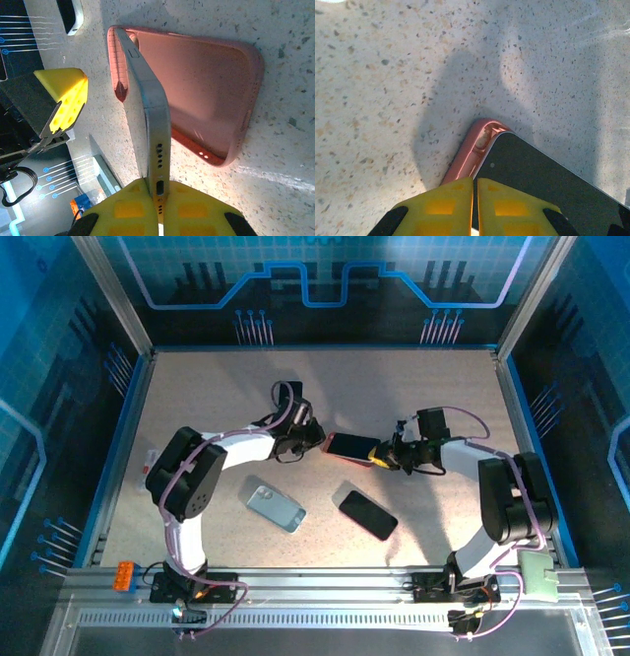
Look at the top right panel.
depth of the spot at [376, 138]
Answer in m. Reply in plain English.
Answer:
The distance from the camera to the spot at [376, 138] is 0.099 m.
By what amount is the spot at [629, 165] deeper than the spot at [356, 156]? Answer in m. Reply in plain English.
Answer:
From the camera, the spot at [629, 165] is more distant than the spot at [356, 156] by 0.290 m.
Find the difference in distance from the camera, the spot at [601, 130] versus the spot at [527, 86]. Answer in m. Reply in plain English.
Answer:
The difference in camera distance, the spot at [601, 130] minus the spot at [527, 86], is 0.111 m.
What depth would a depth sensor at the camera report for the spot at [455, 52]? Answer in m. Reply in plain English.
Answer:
The distance between the lens and the spot at [455, 52] is 0.124 m.
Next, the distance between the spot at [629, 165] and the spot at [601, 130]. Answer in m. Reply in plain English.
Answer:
The estimated distance from the spot at [601, 130] to the spot at [629, 165] is 0.183 m.
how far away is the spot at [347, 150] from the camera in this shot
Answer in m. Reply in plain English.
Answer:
The estimated depth of the spot at [347, 150] from the camera is 0.092 m.
